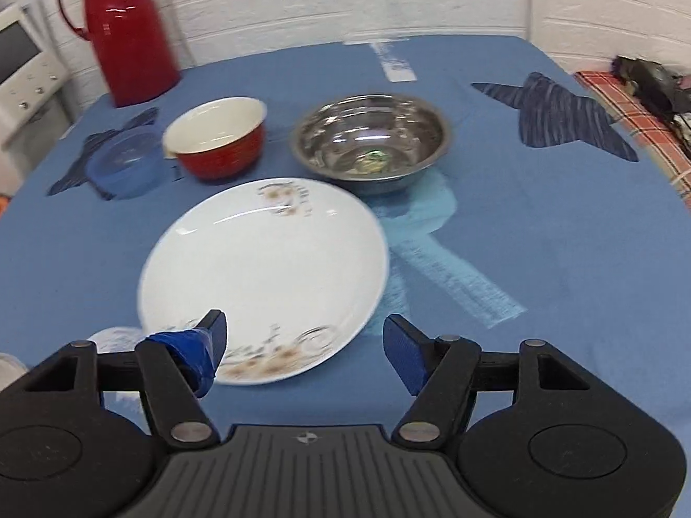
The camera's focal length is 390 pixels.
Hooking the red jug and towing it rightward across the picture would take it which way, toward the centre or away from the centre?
toward the centre

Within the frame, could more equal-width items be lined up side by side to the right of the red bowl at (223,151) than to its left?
yes

